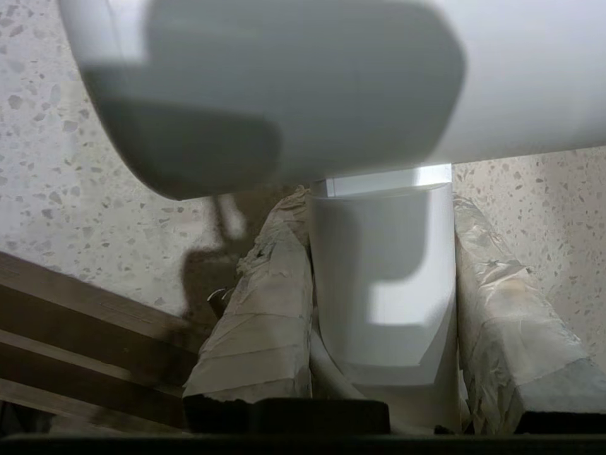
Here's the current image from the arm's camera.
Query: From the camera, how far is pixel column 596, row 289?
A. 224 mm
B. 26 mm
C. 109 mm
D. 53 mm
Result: A. 224 mm
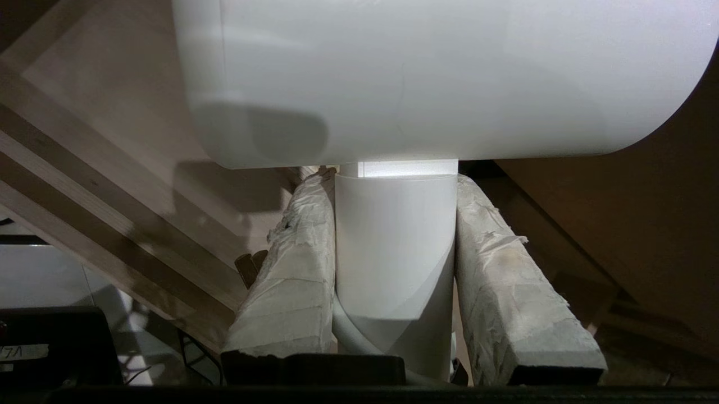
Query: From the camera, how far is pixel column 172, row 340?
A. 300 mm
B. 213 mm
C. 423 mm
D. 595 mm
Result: D. 595 mm
